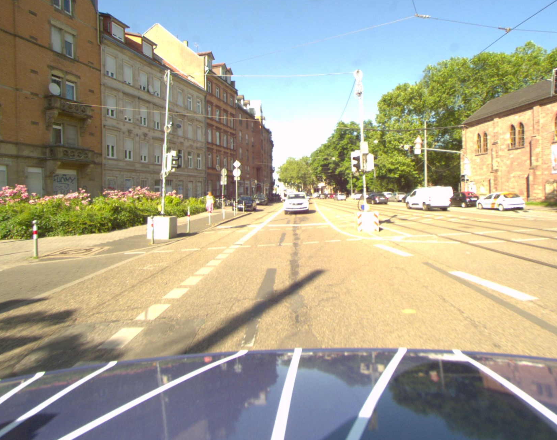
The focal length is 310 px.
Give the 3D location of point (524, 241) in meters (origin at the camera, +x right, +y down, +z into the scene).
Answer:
(8.55, 0.74, 10.20)

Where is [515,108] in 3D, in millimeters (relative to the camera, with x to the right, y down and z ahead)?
(23787, -11105, 28502)

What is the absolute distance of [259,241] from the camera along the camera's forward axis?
1076 cm

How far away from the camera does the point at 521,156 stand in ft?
92.8

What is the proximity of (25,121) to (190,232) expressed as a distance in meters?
15.7

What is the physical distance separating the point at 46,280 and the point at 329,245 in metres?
7.45

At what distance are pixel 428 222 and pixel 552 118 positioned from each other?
1953 cm

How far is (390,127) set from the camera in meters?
52.2

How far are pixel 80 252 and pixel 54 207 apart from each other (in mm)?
4093

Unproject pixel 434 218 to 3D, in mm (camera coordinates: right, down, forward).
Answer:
(10477, -146, 19986)

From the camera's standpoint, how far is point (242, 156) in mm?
50825

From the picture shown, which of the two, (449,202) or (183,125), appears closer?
(449,202)

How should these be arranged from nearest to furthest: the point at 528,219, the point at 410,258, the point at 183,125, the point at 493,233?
the point at 410,258, the point at 493,233, the point at 528,219, the point at 183,125

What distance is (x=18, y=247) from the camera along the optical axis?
1036 centimetres

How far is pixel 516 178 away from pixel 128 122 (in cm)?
3765

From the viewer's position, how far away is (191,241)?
11.4 meters

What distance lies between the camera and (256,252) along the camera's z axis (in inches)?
348

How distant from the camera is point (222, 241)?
11.1 metres

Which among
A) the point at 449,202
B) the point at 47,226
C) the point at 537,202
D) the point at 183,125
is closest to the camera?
the point at 47,226

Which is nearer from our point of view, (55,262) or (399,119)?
(55,262)

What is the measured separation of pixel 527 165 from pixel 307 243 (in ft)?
95.1

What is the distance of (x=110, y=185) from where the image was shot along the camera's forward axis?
1069 inches

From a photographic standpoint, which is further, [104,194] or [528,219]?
[104,194]
